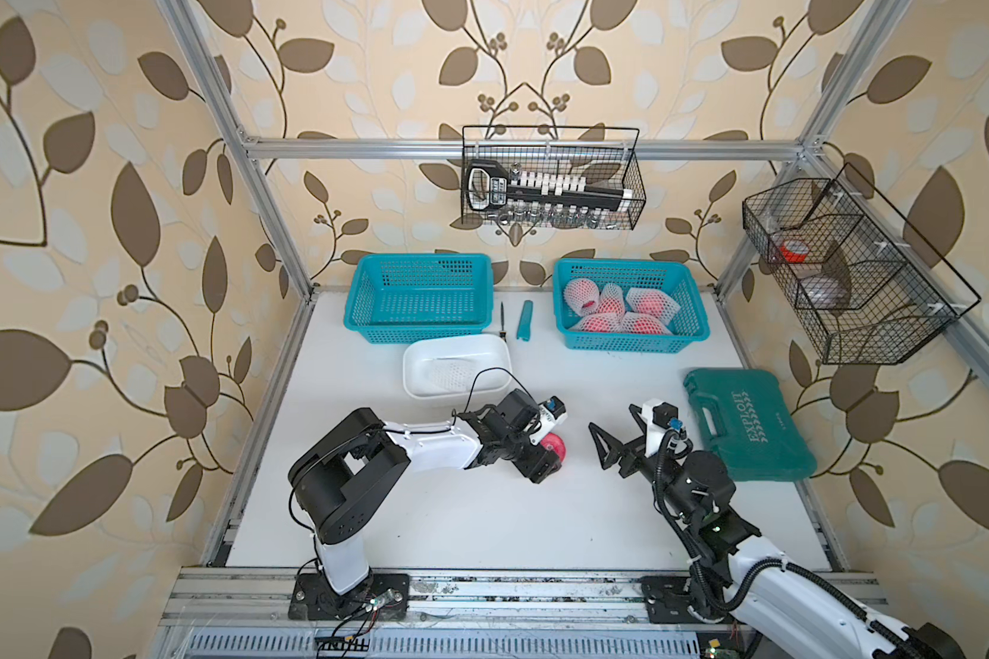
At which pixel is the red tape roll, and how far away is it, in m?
(794, 251), 0.820 m
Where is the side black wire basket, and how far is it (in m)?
(866, 289), 0.745 m
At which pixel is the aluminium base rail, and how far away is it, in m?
(214, 612), 0.739 m
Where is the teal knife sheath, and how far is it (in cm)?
(524, 324), 115.6 cm
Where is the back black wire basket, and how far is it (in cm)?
(521, 176), 82.6 cm
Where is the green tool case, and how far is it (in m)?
(750, 425), 0.904 m
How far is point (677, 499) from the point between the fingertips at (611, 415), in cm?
17.8
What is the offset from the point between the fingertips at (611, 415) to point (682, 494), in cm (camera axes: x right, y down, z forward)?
6.1, 8.7, -15.7
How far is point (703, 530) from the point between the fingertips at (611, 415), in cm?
23.2
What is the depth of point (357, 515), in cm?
47.2
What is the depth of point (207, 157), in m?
0.860
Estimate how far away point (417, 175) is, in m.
1.000
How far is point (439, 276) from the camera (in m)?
1.203
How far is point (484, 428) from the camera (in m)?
0.691
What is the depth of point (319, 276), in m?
1.247
